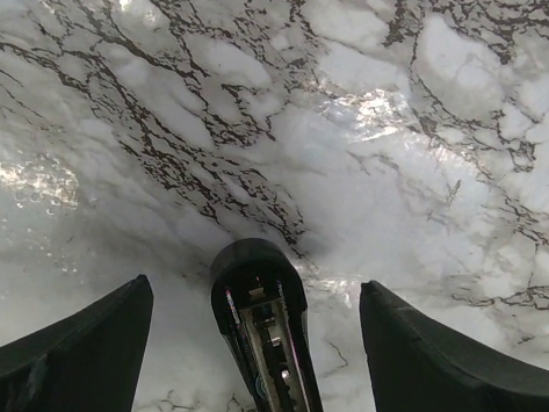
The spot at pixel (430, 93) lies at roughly 15 centimetres from the camera.
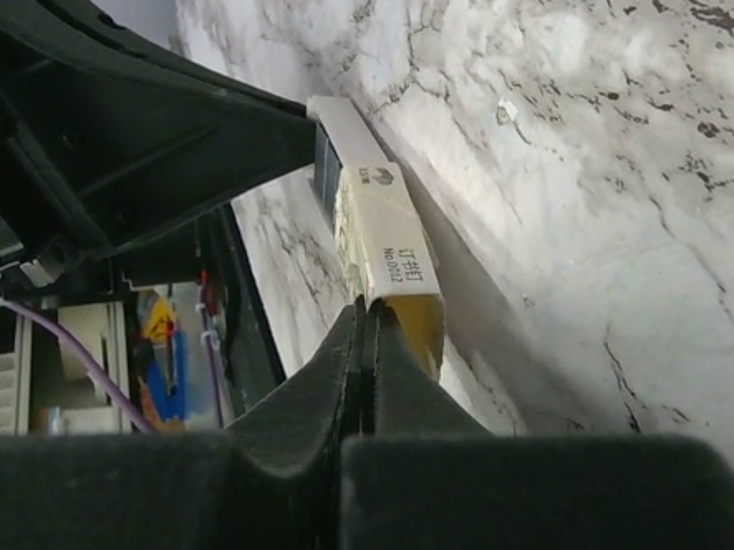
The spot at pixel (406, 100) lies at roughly 17 centimetres from the camera.
